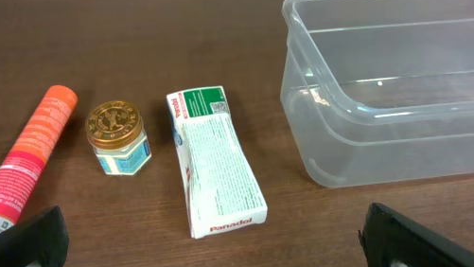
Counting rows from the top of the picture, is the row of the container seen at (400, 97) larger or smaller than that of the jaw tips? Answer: smaller
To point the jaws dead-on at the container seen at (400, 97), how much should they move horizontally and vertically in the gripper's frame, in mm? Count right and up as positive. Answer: [185, -49]
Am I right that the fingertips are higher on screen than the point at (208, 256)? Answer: yes
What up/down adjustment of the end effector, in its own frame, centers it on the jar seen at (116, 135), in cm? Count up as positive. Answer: -3.7
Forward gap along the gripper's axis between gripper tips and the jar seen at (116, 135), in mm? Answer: 116
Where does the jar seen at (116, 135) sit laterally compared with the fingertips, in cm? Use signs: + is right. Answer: -7.0
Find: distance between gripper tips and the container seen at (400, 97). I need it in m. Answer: 0.288
